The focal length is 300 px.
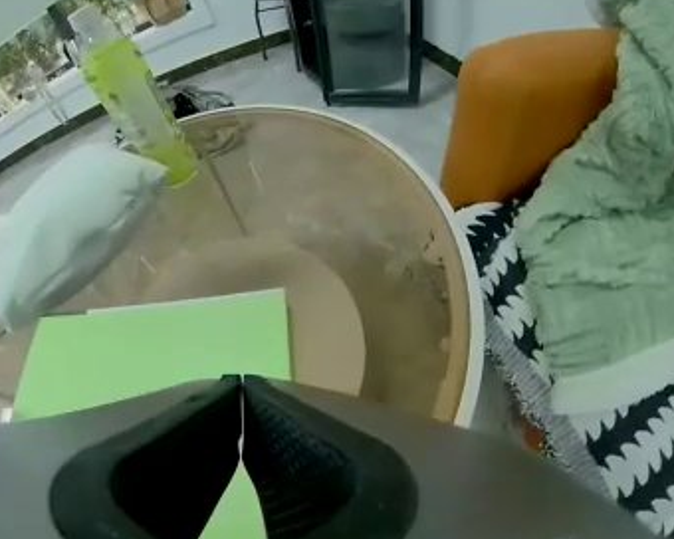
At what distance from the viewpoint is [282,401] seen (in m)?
0.094

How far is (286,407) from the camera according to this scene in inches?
3.52

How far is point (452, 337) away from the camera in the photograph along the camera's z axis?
22.0 centimetres

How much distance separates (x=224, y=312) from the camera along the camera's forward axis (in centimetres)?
19.6

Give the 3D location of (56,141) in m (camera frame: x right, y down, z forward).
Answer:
(-2.055, -0.951, 1.455)

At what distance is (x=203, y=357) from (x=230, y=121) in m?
0.357

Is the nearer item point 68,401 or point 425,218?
point 68,401

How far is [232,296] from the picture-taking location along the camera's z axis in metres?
0.202

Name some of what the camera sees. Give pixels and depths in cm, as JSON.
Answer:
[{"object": "book", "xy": [157, 353], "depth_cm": 18.0}]

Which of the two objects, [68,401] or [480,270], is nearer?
[68,401]

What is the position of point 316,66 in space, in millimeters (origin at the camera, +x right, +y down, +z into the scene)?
(-49, -970, 1262)

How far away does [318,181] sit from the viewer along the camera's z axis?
0.325m

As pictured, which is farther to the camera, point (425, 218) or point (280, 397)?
point (425, 218)

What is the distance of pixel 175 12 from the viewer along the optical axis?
4.219 ft

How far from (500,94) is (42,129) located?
8.763ft

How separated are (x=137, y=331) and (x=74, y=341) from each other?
0.068m

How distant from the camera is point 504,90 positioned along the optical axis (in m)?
0.265

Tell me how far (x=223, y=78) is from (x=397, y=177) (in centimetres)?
175.3
